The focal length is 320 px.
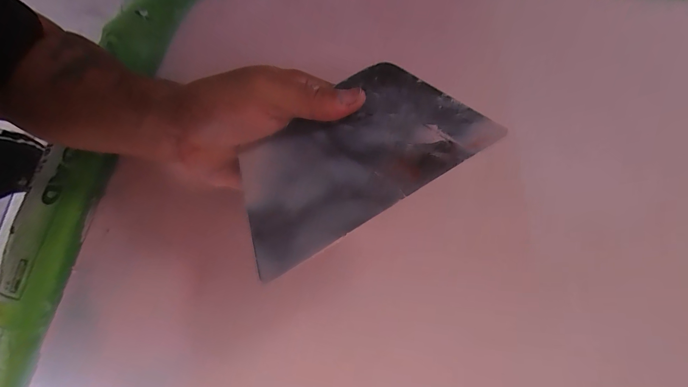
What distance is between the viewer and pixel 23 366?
0.853 feet

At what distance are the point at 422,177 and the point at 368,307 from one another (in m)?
0.188

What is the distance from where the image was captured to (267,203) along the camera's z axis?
0.553ft

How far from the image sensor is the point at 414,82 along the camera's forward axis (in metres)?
0.195

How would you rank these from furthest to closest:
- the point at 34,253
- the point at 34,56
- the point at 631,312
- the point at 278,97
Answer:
the point at 631,312 → the point at 34,253 → the point at 34,56 → the point at 278,97

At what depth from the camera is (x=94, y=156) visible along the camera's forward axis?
31.4 cm

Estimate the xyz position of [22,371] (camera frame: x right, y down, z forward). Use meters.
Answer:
(-0.262, 0.145, 0.258)

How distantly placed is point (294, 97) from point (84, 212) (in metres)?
0.262

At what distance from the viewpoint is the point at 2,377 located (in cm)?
25.9

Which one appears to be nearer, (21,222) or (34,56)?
(34,56)

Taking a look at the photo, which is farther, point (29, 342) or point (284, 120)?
point (29, 342)

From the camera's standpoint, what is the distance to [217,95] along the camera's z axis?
0.173 m

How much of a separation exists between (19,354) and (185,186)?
0.190m

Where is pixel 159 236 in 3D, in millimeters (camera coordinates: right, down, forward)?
(-166, 39, 285)

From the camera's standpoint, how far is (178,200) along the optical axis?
0.932ft

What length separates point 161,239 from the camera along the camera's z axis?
28.6cm

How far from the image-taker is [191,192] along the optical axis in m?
0.282

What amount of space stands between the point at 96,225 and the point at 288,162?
22.1cm

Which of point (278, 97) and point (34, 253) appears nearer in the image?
point (278, 97)

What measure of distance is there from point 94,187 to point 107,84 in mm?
130

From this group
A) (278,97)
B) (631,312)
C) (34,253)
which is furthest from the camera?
(631,312)

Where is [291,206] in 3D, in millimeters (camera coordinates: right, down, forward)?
(-28, 7, 166)

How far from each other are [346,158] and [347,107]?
0.096ft
